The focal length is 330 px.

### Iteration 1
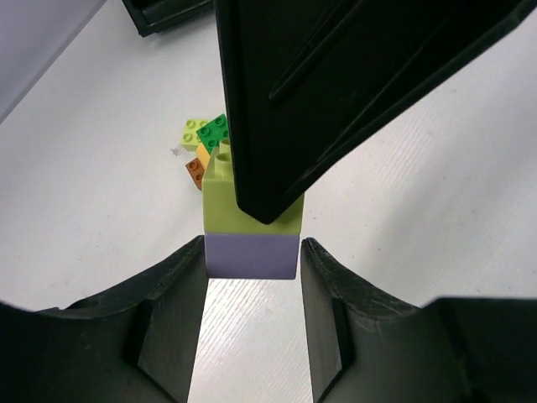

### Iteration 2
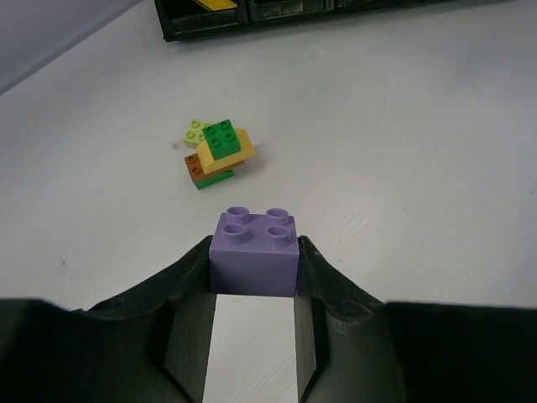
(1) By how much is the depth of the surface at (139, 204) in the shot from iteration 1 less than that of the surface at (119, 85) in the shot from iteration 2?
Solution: 0.088 meters
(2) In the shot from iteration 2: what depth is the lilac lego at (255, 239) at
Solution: 0.118 meters
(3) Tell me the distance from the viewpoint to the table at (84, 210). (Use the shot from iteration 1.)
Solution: 0.387 meters
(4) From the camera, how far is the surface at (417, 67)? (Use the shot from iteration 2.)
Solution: 0.439 meters
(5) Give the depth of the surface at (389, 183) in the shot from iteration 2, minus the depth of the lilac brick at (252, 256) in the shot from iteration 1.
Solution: 0.264 meters
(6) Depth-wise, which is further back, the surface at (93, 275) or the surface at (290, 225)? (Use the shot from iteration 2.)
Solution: The surface at (93, 275)
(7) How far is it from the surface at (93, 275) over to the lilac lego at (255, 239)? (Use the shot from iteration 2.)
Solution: 0.315 meters
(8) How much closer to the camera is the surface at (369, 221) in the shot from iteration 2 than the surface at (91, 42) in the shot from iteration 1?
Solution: 0.092 meters
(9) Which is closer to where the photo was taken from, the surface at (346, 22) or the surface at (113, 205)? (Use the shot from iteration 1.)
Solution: The surface at (346, 22)
